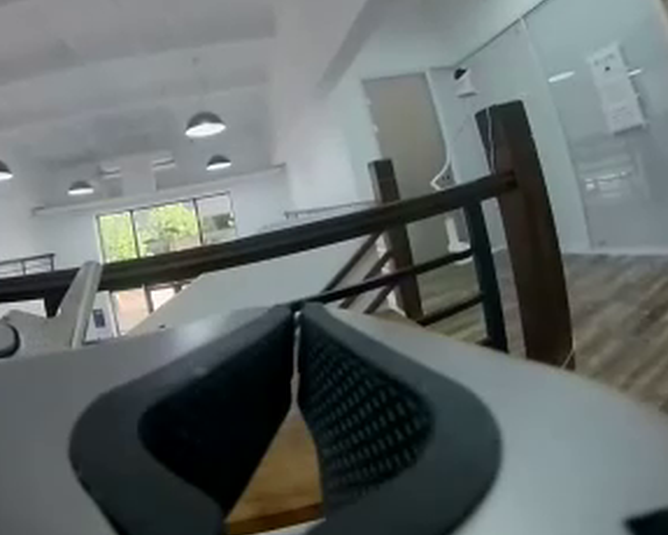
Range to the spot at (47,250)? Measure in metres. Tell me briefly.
Looking through the camera, the spot at (47,250) is about 5.598 metres away.
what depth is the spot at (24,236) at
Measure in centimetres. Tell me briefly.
The range from the camera to the spot at (24,236) is 541.9 centimetres.
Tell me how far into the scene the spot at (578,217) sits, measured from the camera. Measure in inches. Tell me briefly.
The spot at (578,217) has a depth from the camera of 124.1 inches.
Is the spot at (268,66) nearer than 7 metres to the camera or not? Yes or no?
Yes
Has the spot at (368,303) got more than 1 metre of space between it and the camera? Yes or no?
Yes
